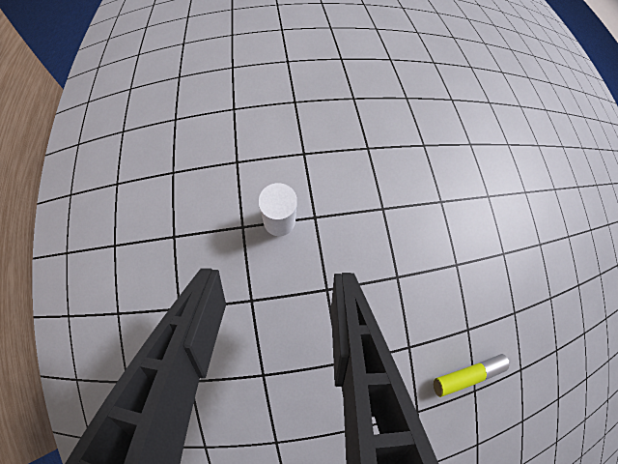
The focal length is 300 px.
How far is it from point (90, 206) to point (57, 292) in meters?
0.054

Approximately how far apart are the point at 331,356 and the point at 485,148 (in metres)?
0.159

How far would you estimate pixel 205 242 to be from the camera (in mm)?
143

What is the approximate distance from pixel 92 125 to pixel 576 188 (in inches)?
14.10

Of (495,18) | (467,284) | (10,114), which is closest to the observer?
(467,284)

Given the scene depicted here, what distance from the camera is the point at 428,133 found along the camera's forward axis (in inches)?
6.63

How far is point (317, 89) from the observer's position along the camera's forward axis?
17.0cm

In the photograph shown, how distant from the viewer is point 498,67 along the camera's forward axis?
0.195 meters

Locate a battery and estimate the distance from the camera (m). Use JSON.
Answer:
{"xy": [470, 375], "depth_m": 0.125}

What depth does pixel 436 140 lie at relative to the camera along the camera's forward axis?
168 millimetres

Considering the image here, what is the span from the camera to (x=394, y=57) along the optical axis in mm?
184

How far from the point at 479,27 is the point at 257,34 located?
208 mm

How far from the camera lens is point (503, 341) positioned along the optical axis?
5.50 inches

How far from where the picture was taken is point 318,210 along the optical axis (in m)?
0.151

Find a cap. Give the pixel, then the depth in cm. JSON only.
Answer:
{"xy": [278, 209], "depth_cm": 11.9}

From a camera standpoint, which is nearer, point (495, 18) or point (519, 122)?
point (519, 122)

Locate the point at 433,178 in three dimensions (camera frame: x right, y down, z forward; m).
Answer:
(0.071, -0.031, 0.161)

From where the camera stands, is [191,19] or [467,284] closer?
[467,284]

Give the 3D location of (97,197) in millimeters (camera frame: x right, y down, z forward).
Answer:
(-122, -20, 144)
